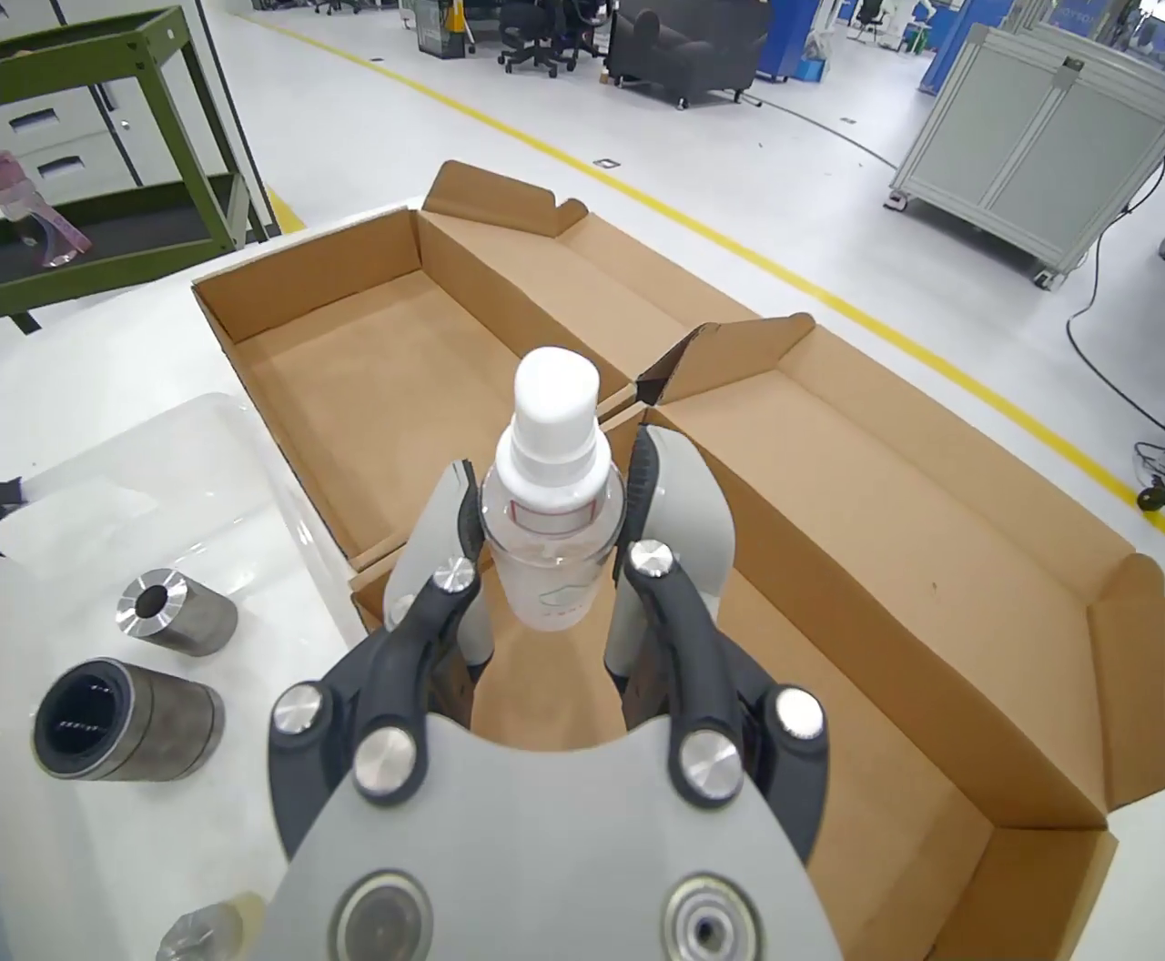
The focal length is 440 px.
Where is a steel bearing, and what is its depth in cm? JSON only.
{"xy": [123, 722], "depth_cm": 17.3}
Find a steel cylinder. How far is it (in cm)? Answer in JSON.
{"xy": [174, 612], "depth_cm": 21.9}
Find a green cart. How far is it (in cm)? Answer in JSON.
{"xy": [110, 210], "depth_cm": 87.8}
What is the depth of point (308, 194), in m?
1.821
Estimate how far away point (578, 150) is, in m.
2.179
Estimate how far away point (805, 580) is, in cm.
25.1
